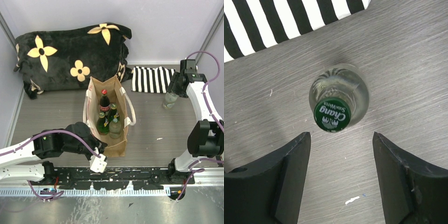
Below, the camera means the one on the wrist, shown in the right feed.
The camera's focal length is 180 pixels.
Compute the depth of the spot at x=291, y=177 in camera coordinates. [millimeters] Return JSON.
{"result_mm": 98}
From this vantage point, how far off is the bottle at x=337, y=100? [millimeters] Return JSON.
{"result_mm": 126}
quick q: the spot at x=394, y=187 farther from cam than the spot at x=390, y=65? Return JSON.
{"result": false}
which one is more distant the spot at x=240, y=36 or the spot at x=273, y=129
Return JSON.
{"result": "spot at x=273, y=129"}
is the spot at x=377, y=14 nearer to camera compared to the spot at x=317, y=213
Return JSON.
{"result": true}
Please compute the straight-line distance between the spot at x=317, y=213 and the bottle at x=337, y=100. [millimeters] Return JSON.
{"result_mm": 323}
